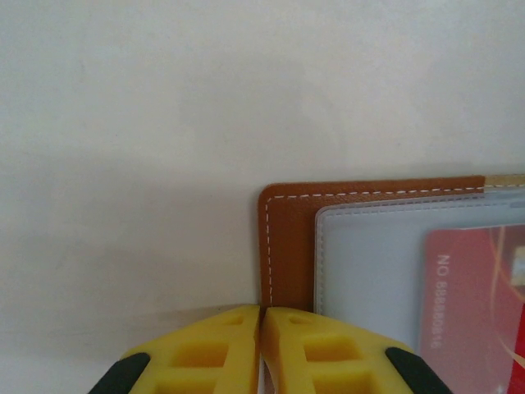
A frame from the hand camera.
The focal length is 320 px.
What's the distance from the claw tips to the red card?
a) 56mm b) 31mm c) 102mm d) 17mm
a
